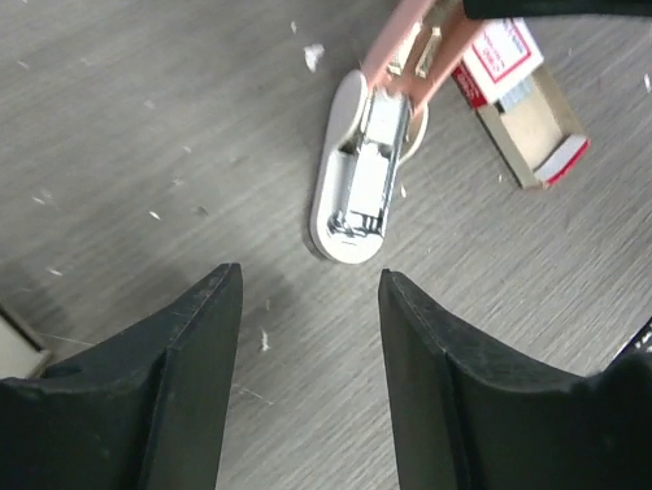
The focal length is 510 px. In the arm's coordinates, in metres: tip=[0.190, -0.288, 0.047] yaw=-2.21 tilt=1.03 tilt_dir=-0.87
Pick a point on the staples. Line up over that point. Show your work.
Staples: at (517, 95)
Where the gripper would land: (273, 276)
Error right in the picture ≈ 0.103 m
Error up in the picture ≈ 0.078 m
Picture right, in the arm's axes = (cos(yaw), sin(yaw)) = (cos(-2.21), sin(-2.21)) = (-0.597, -0.803)
Picture up, in the arm's axes = (-sin(yaw), cos(yaw)) = (0.803, -0.597)
Move = error right × picture right + error up × picture up = 0.103 × (-0.597, -0.803) + 0.078 × (0.803, -0.597) = (0.001, -0.129) m
Goal = tip + move = (0.190, -0.288) + (0.001, -0.129) = (0.191, -0.417) m
Distance to move = √(0.001² + (-0.129)²) = 0.129 m
Lined up already (within 0.02 m)? 0.129 ≥ 0.02, so no
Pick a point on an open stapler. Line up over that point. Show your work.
Open stapler: at (361, 172)
Where the gripper would land: (273, 276)
Error right in the picture ≈ 0.026 m
Error up in the picture ≈ 0.037 m
Picture right, in the arm's axes = (cos(yaw), sin(yaw)) = (cos(-2.21), sin(-2.21)) = (-0.597, -0.803)
Picture up, in the arm's axes = (-sin(yaw), cos(yaw)) = (0.803, -0.597)
Move = error right × picture right + error up × picture up = 0.026 × (-0.597, -0.803) + 0.037 × (0.803, -0.597) = (0.014, -0.043) m
Goal = tip + move = (0.190, -0.288) + (0.014, -0.043) = (0.204, -0.331) m
Distance to move = √(0.014² + (-0.043)²) = 0.045 m
Lined up already (within 0.02 m)? 0.045 ≥ 0.02, so no
